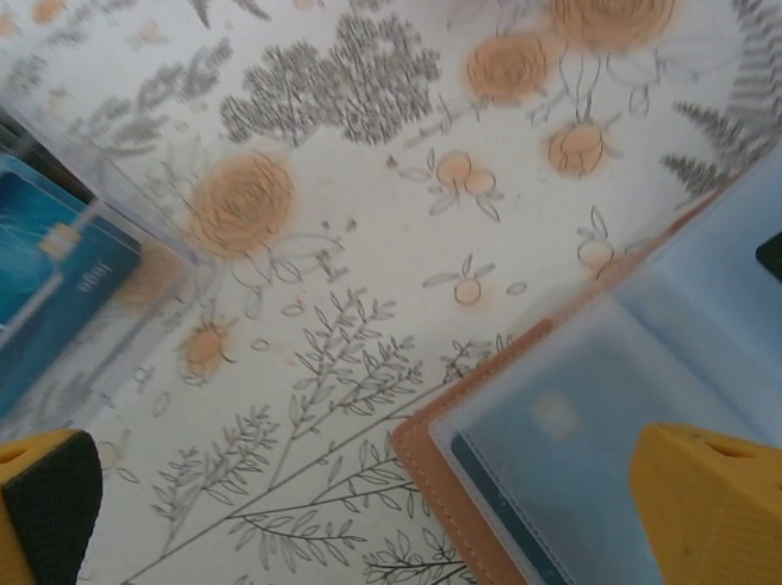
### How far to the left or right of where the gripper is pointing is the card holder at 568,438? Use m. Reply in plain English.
Estimate: 0.054 metres to the right.

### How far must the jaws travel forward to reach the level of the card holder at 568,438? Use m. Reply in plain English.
Approx. 0.039 metres.

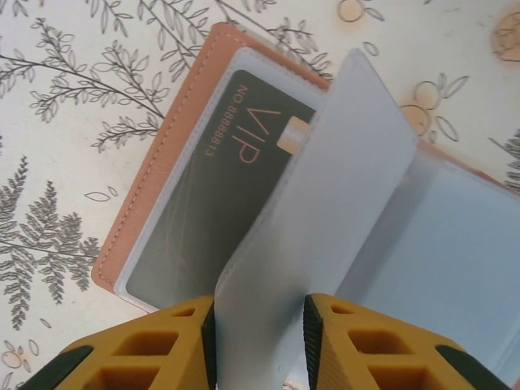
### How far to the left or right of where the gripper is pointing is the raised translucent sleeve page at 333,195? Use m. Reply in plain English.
Estimate: 0.020 metres to the right.

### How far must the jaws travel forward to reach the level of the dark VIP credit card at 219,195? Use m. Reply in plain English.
Approx. 0.028 metres.

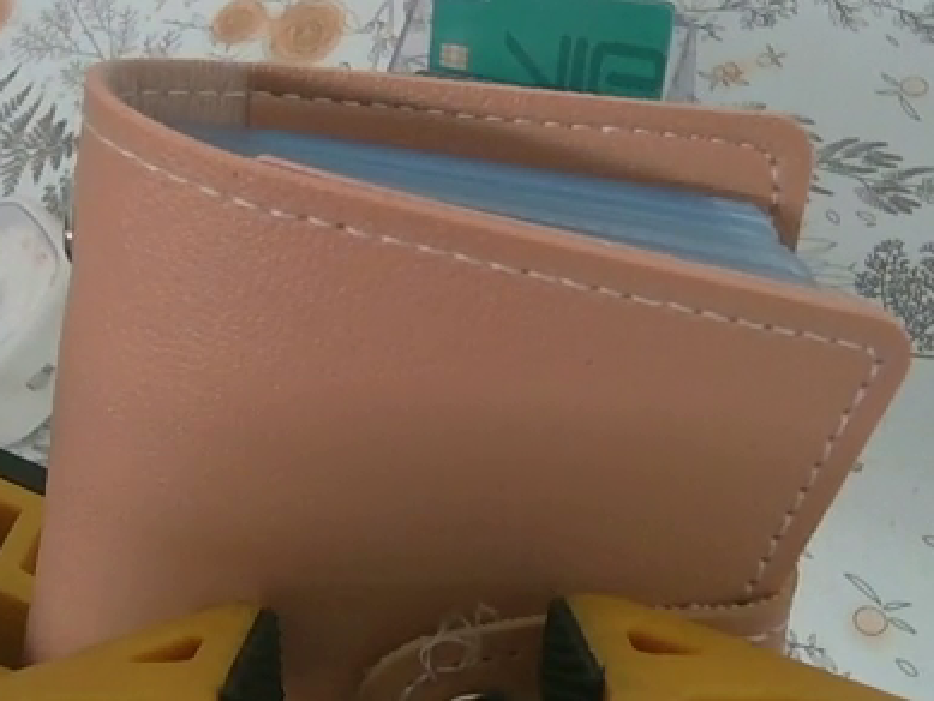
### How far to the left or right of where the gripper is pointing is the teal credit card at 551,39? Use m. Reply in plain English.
Estimate: 0.047 metres to the right.

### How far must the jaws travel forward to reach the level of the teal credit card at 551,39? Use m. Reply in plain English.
Approx. 0.256 metres.

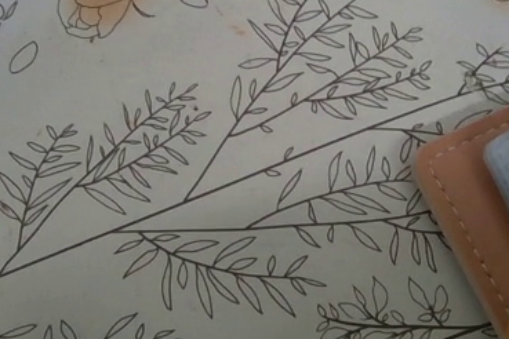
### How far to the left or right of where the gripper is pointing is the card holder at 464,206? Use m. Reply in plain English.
Estimate: 0.044 metres to the right.

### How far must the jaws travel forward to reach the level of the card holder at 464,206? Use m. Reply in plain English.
Approx. 0.020 metres.

